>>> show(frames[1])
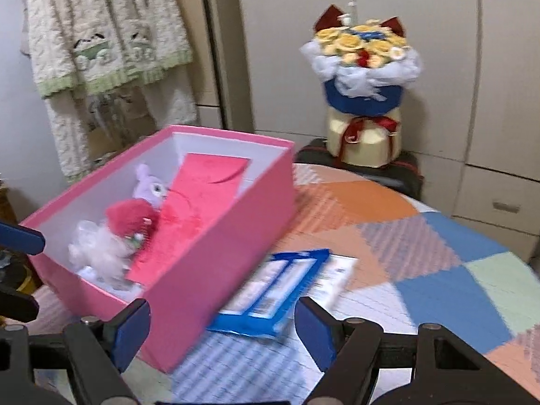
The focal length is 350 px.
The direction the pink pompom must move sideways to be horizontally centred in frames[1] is right.
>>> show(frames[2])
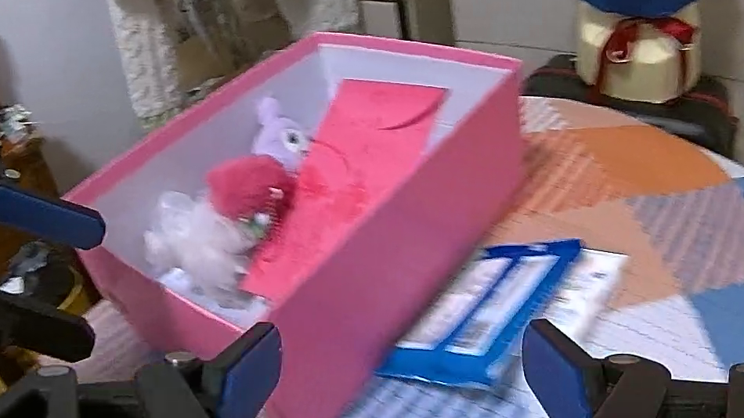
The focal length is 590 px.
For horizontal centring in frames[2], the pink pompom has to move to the right.
